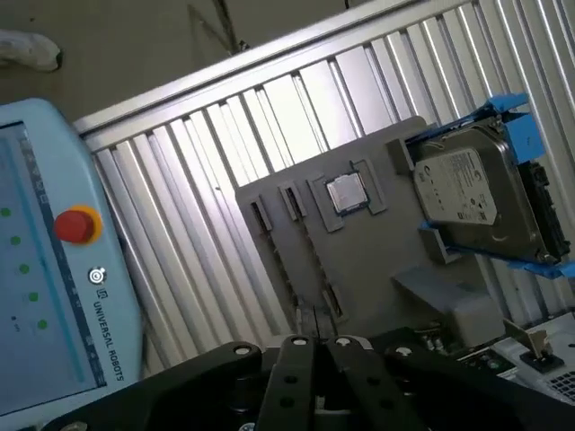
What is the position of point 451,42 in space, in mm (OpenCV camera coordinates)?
(167, -182, 361)

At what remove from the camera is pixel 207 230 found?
363mm

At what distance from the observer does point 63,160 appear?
323 millimetres

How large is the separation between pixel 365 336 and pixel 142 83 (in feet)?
3.49

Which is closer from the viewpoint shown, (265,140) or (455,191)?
(455,191)

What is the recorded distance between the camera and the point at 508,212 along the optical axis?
0.761ft

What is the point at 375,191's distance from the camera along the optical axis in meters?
0.35

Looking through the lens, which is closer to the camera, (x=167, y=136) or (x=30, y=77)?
(x=167, y=136)

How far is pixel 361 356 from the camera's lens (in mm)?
105

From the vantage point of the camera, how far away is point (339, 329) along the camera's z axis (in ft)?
1.20

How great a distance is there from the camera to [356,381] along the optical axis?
89 mm

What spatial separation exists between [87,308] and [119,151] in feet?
0.51

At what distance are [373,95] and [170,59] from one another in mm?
952

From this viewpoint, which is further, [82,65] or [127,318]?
[82,65]

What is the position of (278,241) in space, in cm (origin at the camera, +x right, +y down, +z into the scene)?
(-0.9, 2.2, 35.9)

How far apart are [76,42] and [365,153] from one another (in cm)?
115.9

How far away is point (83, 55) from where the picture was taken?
1.10 meters

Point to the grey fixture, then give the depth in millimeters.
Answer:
(377,260), 364 millimeters
